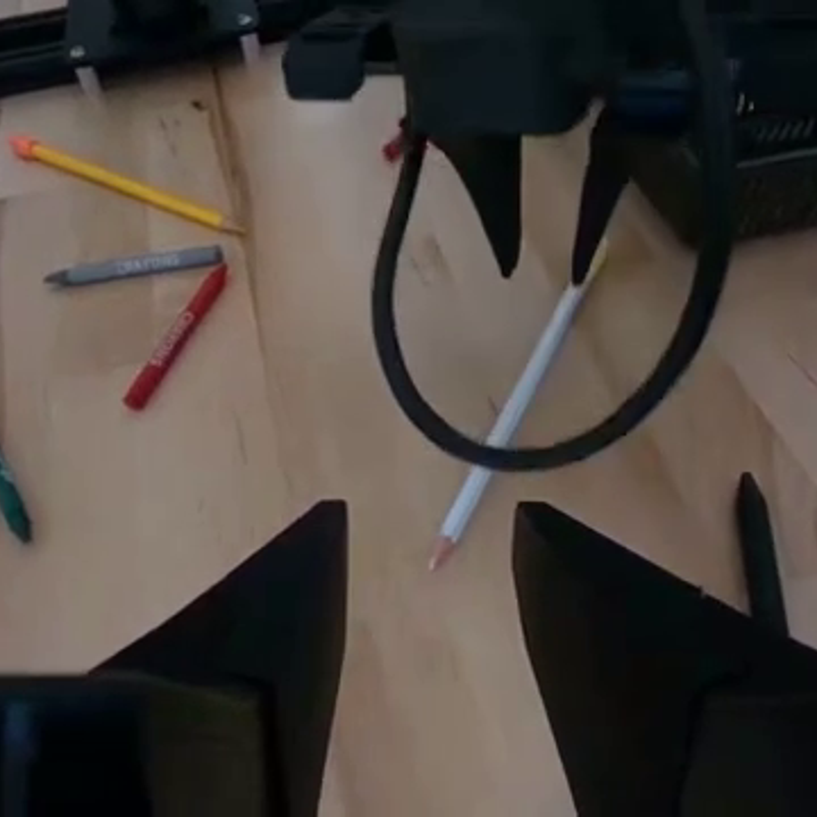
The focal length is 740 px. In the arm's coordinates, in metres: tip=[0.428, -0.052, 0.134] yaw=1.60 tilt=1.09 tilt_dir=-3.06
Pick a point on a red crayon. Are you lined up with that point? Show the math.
Red crayon: pixel (173, 339)
Going straight down, the gripper lands at: (468, 799)
Gap right in the image ~ -0.114 m
Gap up in the image ~ 0.183 m
Image right, in the arm's axes = (cos(yaw), sin(yaw)) = (cos(1.60), sin(1.60)) = (-0.029, 1.000)
Image up, in the arm's axes = (-sin(yaw), cos(yaw)) = (-1.000, -0.029)
Move = gap right * image right + gap up * image up = -0.114 * (-0.029, 1.000) + 0.183 * (-1.000, -0.029) = (-0.180, -0.119) m
Target = tip + move = (0.428, -0.052) + (-0.180, -0.119) = (0.248, -0.171) m
Length of the move = sqrt((-0.180)**2 + (-0.119)**2) = 0.216 m
Lined up (within 0.02 m)? 0.216 >= 0.02, so no
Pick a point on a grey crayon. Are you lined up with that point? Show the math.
Grey crayon: pixel (135, 264)
Going straight down, the gripper lands at: (468, 799)
Gap right in the image ~ -0.142 m
Gap up in the image ~ 0.238 m
Image right, in the arm's axes = (cos(yaw), sin(yaw)) = (cos(1.60), sin(1.60)) = (-0.029, 1.000)
Image up, in the arm's axes = (-sin(yaw), cos(yaw)) = (-1.000, -0.029)
Move = gap right * image right + gap up * image up = -0.142 * (-0.029, 1.000) + 0.238 * (-1.000, -0.029) = (-0.234, -0.149) m
Target = tip + move = (0.428, -0.052) + (-0.234, -0.149) = (0.194, -0.201) m
Length of the move = sqrt((-0.234)**2 + (-0.149)**2) = 0.277 m
Lined up (within 0.02 m)? 0.277 >= 0.02, so no
